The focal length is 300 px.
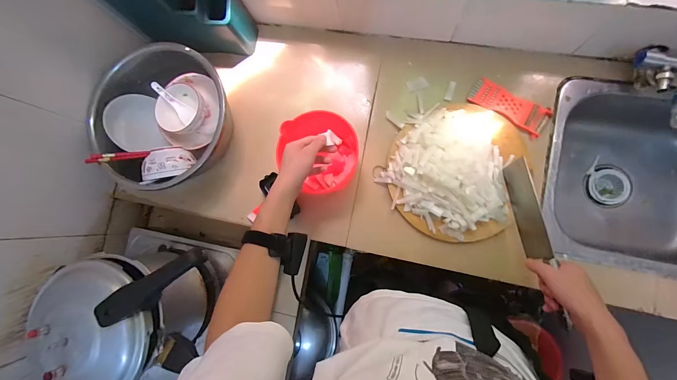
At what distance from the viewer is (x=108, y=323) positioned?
1.535 feet

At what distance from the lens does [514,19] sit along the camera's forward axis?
0.767m

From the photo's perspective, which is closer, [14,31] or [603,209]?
[14,31]

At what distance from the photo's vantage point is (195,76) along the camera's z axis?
0.663 meters

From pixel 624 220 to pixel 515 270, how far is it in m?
0.372

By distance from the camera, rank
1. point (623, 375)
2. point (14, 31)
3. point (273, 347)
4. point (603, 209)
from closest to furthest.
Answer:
point (273, 347)
point (623, 375)
point (14, 31)
point (603, 209)

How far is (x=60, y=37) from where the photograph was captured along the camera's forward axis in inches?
24.08

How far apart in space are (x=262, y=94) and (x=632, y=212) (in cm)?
92.7

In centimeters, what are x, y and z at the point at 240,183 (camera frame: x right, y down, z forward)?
(-22.7, -1.6, 68.8)

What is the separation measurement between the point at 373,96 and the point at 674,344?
0.792 metres

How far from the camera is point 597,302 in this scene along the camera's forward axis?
0.419 meters

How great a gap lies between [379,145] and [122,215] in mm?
661

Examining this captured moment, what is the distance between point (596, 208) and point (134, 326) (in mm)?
1011

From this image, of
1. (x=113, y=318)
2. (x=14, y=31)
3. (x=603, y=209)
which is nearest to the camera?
(x=113, y=318)

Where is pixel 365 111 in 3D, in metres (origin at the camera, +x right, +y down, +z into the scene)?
(0.062, -0.180, 0.678)

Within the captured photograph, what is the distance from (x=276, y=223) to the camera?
461mm

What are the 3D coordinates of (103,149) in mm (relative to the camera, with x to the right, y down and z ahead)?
(-513, -88, 644)

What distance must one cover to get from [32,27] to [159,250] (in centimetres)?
49.2

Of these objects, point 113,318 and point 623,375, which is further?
point 113,318

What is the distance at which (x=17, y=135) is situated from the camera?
0.768 meters

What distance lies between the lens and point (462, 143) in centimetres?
57.8

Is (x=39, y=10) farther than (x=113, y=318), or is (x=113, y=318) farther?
(x=39, y=10)

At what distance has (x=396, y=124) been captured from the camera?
0.656 meters
